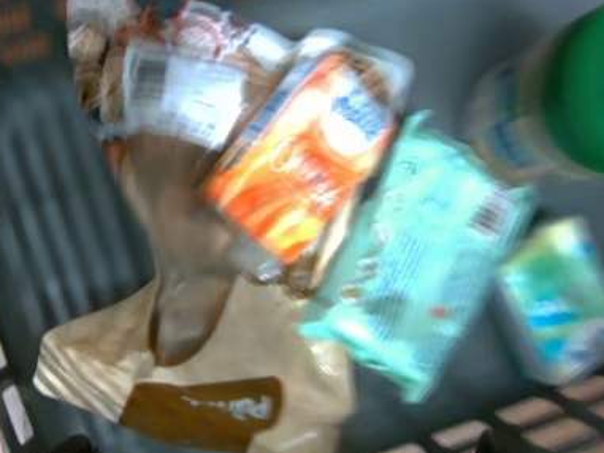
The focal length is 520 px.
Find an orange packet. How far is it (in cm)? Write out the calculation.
Pixel: (303, 156)
Edges: (245, 230), (362, 84)
Size in the image = √((362 - 245)² + (230 - 84)²) = 187 px
Real size ≈ 7.7 cm
Depth = focal length · real size / size in the image = 520 · 7.7 / 187 = 21.4 cm
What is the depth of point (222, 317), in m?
0.227
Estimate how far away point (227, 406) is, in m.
0.225
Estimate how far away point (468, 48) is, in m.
0.267
